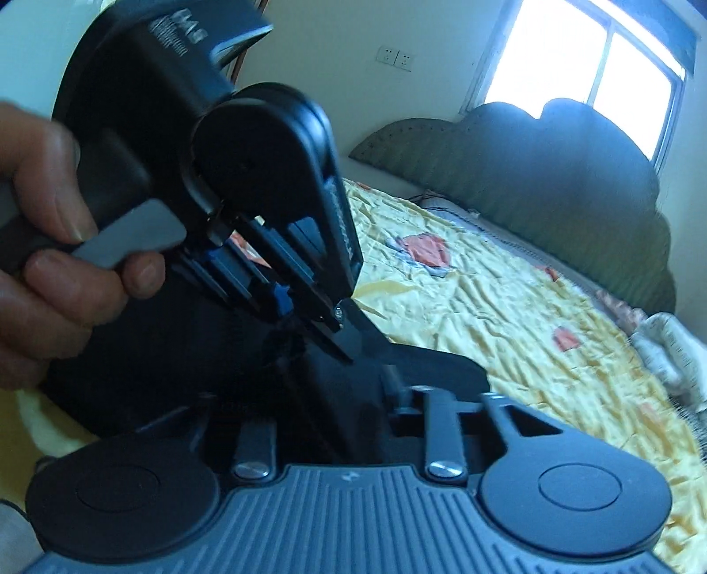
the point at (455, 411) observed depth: 8.0 centimetres
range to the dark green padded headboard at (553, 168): 122.4 centimetres
